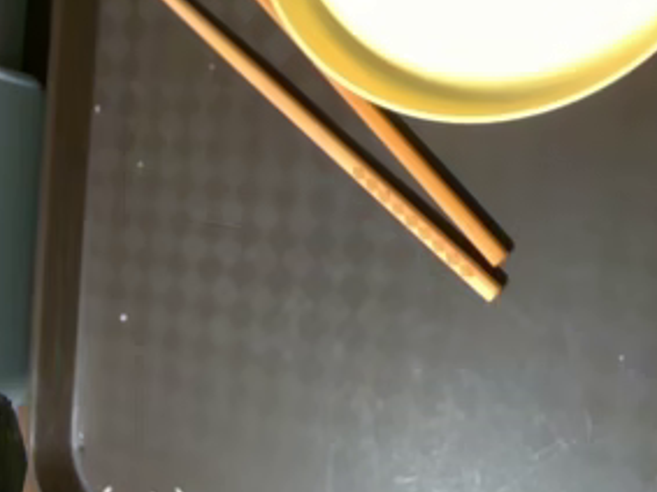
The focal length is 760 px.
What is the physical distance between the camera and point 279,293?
12.70 inches

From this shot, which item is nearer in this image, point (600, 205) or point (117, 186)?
point (600, 205)

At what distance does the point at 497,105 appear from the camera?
0.264 metres

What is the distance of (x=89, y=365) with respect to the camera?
375 millimetres

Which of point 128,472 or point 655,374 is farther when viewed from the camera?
point 128,472

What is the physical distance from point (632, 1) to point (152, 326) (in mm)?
246

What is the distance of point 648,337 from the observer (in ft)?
0.832

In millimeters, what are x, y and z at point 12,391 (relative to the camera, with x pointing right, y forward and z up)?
(-153, 385, -70)

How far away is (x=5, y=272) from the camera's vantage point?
1.223ft

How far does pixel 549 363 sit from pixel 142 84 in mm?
215

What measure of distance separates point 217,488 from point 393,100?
18.9 cm

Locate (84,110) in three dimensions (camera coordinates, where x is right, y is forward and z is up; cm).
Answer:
(-11.5, 36.3, 6.5)

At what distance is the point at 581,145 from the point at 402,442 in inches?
5.27

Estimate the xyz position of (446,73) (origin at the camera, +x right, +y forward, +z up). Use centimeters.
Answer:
(4.5, 27.9, 6.5)

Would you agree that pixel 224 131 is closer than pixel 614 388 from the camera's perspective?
No

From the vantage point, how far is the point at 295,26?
0.951ft

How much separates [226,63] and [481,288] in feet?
0.480

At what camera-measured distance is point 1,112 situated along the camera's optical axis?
0.357 metres

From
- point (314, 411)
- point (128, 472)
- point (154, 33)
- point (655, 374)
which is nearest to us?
point (655, 374)

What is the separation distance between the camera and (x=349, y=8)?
11.63 inches

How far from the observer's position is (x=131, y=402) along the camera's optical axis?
1.196 ft

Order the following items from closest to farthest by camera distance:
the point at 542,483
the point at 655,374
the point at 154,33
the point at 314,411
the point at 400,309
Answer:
1. the point at 655,374
2. the point at 542,483
3. the point at 400,309
4. the point at 314,411
5. the point at 154,33

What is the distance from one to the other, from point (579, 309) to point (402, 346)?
70mm
